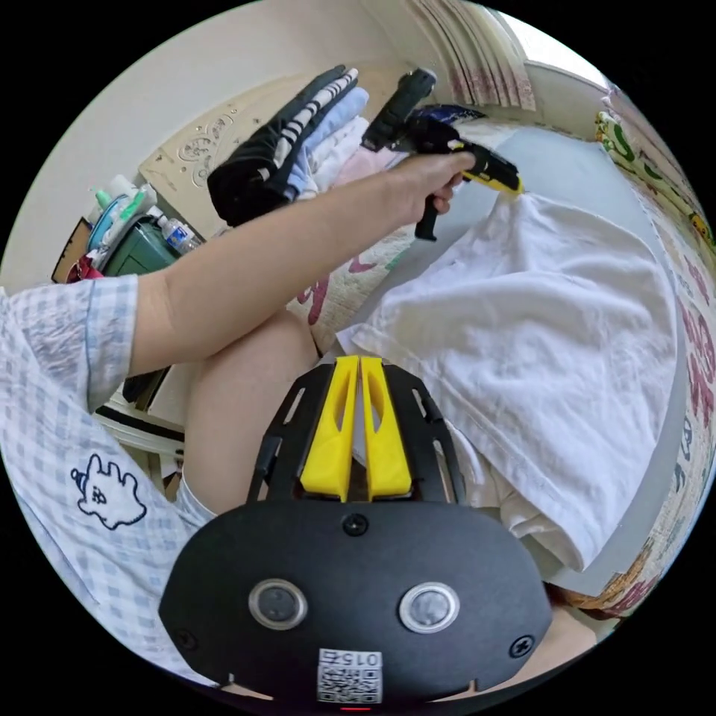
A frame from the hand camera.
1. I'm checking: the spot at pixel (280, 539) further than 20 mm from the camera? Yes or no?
Yes.
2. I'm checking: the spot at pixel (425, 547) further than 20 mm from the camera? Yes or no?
Yes.
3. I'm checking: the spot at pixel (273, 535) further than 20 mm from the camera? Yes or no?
Yes.
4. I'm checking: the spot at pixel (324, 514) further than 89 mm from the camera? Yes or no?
No.
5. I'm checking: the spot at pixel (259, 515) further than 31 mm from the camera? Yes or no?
Yes.
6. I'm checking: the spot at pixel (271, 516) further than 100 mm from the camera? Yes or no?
No.
